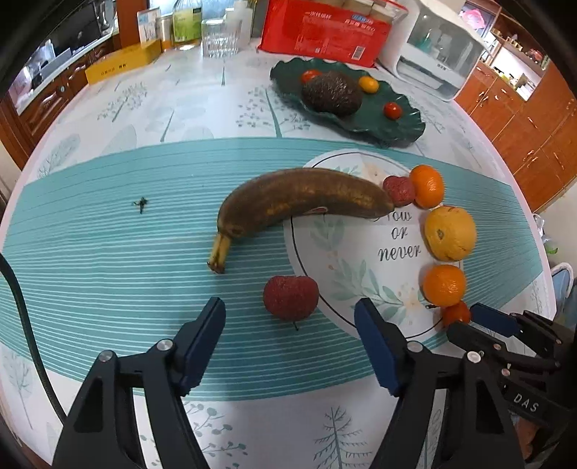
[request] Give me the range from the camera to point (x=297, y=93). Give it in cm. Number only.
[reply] 23.4
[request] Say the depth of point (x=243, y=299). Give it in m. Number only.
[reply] 0.144
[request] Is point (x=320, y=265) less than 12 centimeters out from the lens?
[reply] no
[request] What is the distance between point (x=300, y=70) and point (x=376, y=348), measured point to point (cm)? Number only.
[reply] 38.6
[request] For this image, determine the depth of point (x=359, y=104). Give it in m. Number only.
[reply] 0.213
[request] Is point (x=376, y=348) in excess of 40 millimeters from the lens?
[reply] yes
